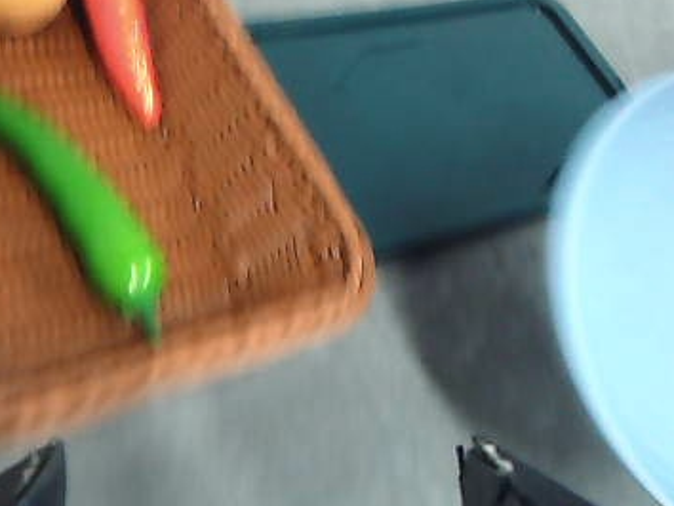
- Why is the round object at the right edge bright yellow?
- It isn't yellow; the round object at the right edge is light blue.
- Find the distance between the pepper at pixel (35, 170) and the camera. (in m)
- Around 0.360 m.
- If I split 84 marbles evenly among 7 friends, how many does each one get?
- Each friend gets 12 marbles.
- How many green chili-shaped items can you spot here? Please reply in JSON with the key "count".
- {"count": 1}
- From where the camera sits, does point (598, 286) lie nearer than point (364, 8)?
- yes
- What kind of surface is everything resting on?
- A plain grey surface
